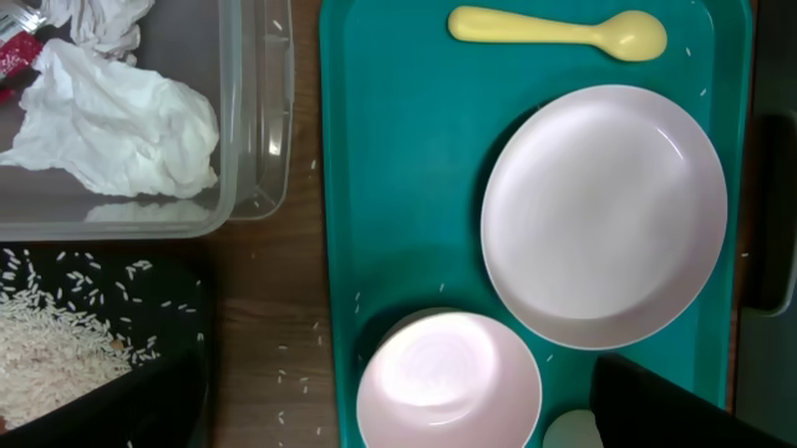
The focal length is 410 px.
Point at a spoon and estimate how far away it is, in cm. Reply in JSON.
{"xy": [629, 36], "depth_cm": 27.7}
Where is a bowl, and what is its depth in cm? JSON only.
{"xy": [450, 393], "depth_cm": 30.0}
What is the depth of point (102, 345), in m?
0.271
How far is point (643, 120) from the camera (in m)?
0.289
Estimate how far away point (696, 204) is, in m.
0.307
